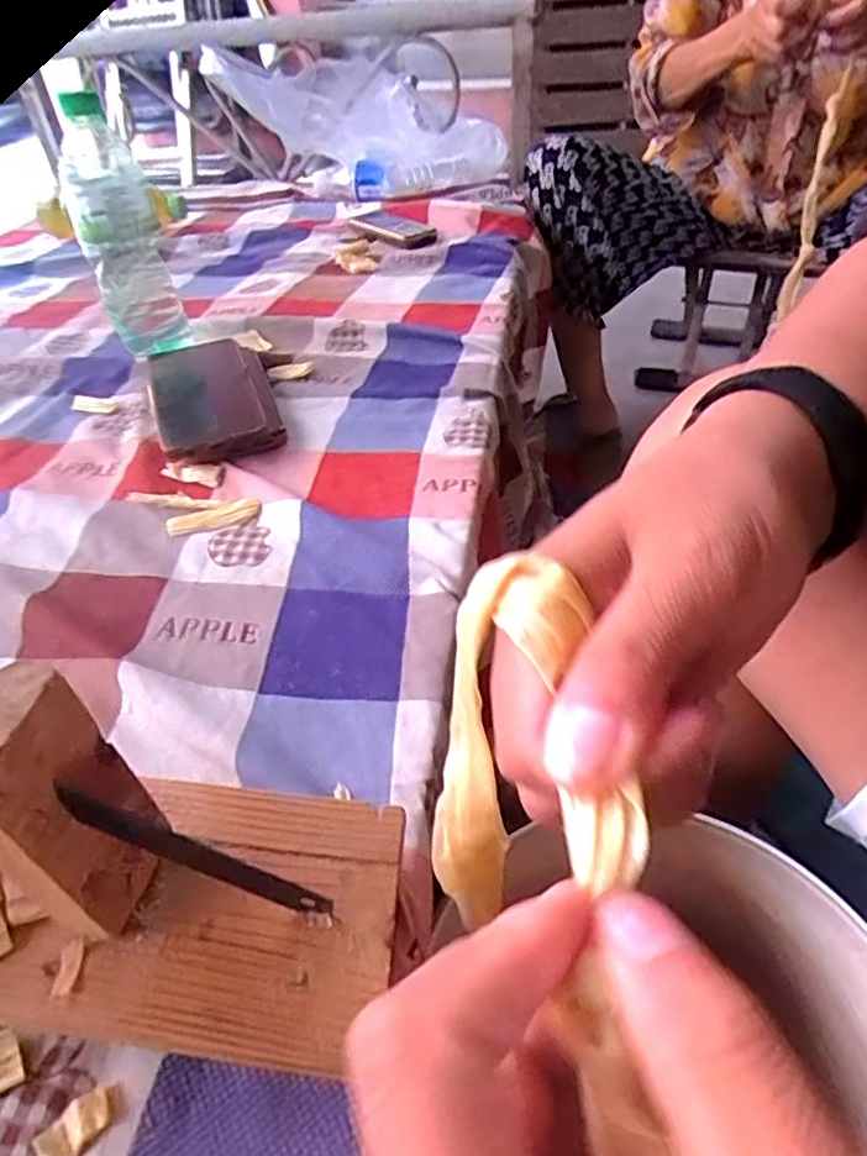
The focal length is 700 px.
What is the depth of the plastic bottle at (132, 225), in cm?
59.6
